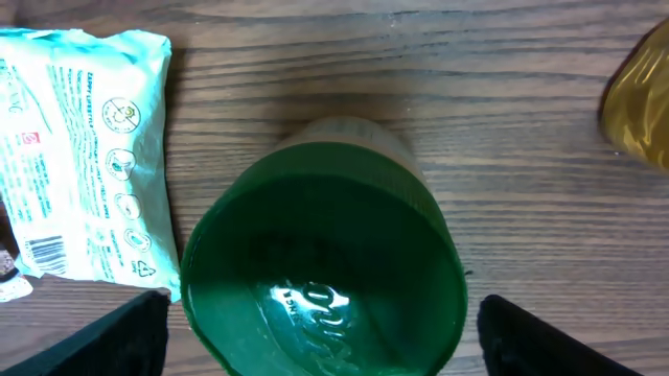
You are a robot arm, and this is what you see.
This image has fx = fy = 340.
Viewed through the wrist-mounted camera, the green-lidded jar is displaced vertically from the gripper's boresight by 2 cm up.
